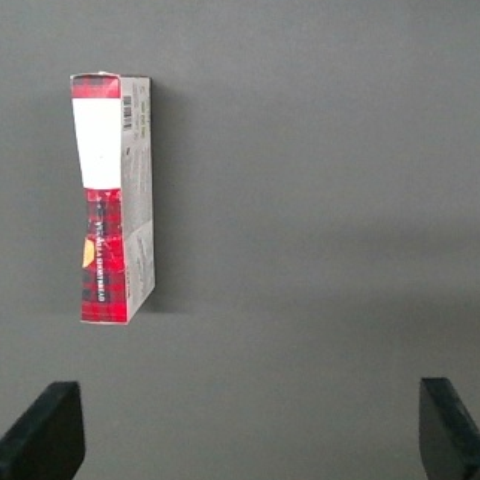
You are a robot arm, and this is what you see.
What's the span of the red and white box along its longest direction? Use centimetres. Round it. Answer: 20 centimeters
